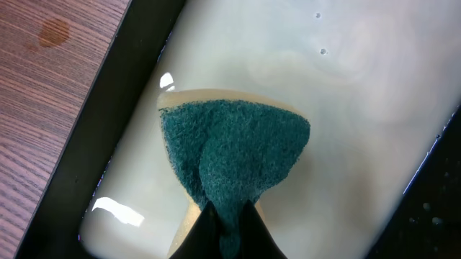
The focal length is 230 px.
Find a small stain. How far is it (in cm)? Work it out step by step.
Pixel: (53, 35)
Endpoints: (39, 33), (68, 33)
Size in the image = 68 - 39 = 29 px
Physical size: about 1.8 cm
Distance from the camera = focal length * physical size / size in the image = 230 * 1.8 / 29 = 14.3 cm
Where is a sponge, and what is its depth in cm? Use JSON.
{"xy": [235, 134], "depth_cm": 9.1}
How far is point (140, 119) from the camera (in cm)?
14.2
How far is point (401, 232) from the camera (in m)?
0.13
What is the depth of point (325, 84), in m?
0.14
